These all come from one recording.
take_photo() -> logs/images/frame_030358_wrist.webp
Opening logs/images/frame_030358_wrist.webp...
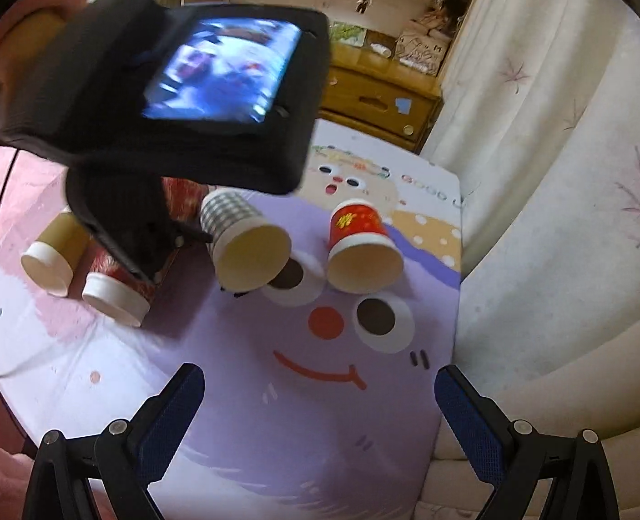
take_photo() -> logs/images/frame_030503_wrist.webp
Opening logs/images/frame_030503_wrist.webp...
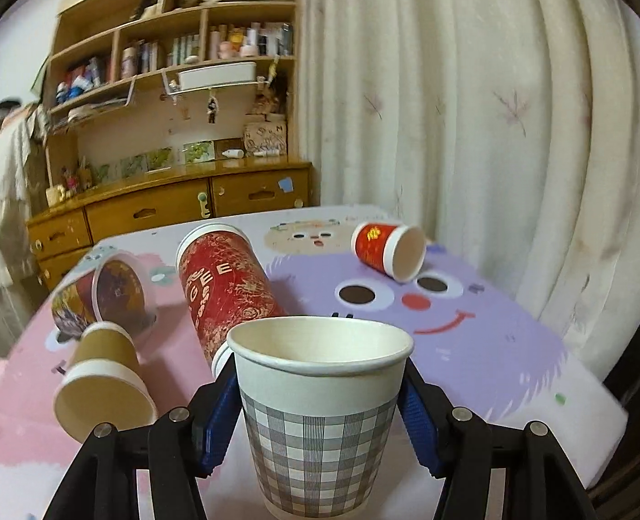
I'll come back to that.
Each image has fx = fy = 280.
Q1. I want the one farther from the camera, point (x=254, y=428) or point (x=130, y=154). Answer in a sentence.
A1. Point (x=130, y=154) is the more distant one.

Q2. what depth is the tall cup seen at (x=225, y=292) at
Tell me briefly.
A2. Approximately 19.2 cm.

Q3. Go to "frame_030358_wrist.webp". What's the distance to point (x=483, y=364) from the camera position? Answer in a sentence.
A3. That's 23.2 cm.

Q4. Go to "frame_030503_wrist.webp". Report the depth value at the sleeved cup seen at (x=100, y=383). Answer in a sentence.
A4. I'd say 12.1 cm.

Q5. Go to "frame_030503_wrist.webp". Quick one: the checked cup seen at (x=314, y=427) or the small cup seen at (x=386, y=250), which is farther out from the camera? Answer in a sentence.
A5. The small cup, it's more distant.

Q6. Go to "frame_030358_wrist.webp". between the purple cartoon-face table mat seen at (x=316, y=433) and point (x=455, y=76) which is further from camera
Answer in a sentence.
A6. The more distant is point (x=455, y=76).

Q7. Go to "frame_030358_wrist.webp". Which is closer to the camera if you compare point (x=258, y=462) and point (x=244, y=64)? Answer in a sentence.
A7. Pretty sure it's point (x=244, y=64).

